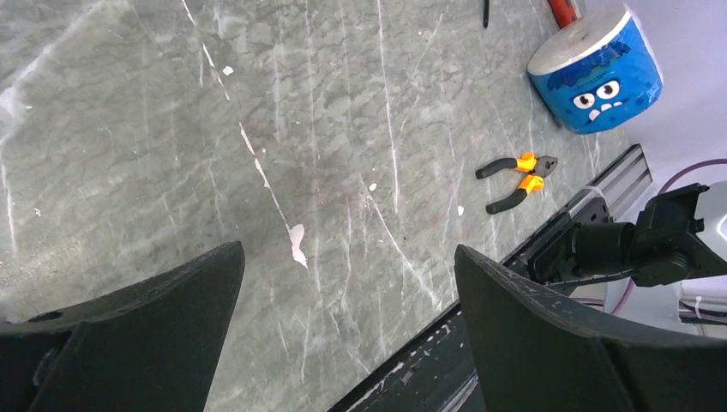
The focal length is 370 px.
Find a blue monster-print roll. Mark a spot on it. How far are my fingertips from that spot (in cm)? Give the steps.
Where the fingertips would meet: pixel (347, 252), depth ≈ 14.9 cm
Blue monster-print roll: pixel (594, 73), depth ≈ 39.6 cm
Ahead = object depth − fingertip depth = 39.6 − 14.9 = 24.7 cm
Right of the fingertips ≈ 25.7 cm
Down from the fingertips ≈ -16.3 cm
Distance = √(ahead² + right² + down²) = √(24.7² + 25.7² + (-16.3)²) = 39.2 cm
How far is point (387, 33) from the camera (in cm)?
34.7
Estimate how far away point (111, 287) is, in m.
0.212
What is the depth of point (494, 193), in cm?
40.5
